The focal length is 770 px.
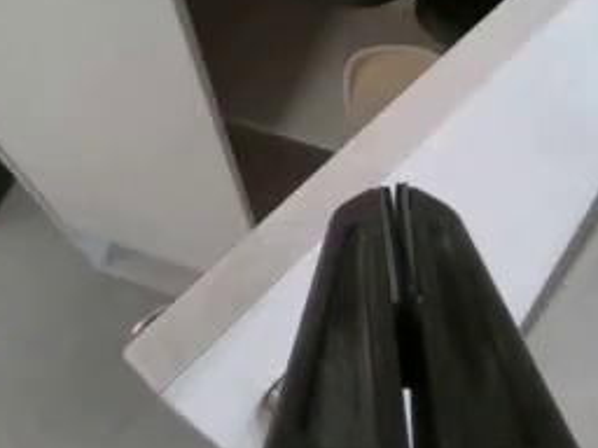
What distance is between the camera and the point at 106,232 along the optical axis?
0.936 meters

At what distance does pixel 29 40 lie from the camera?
59.8 cm

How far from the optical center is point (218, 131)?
0.620 meters

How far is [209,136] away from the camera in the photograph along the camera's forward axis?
0.630 m

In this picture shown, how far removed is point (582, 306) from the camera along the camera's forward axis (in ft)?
2.910

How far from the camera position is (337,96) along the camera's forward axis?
0.677m
